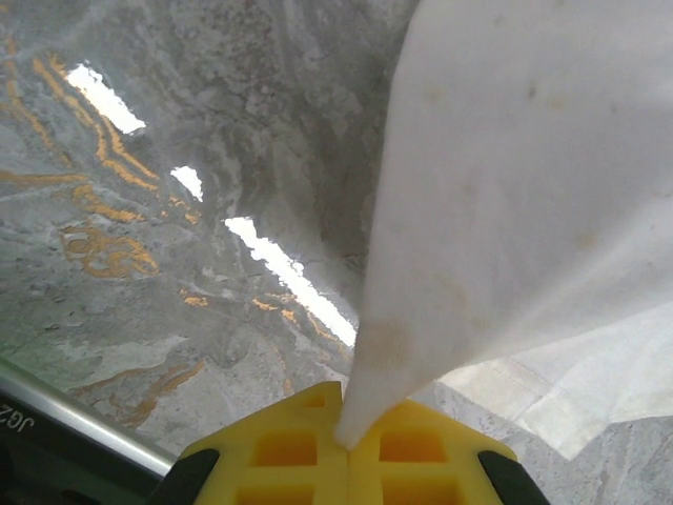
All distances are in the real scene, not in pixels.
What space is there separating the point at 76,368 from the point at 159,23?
108 millimetres

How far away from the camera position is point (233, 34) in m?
0.09

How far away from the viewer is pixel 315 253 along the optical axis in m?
0.12

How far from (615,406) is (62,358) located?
0.21m

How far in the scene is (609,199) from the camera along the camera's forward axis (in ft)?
0.41

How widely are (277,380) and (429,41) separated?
0.12m

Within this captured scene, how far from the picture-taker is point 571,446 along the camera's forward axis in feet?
0.62

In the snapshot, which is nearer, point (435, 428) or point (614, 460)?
point (435, 428)

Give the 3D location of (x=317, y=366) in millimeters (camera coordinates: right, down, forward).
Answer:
(-9, 40, 144)

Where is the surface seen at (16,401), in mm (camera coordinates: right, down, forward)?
(-108, 49, 135)

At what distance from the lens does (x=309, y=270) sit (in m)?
0.12

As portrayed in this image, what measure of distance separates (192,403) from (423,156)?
4.51 inches

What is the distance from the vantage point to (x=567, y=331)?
0.14 m

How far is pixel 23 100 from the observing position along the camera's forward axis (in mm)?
92

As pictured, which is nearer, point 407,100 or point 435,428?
point 435,428

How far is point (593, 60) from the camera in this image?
103 mm

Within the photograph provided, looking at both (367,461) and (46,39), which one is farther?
(46,39)

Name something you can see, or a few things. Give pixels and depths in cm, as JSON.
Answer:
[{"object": "cream tee", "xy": [525, 158], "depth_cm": 11.5}]
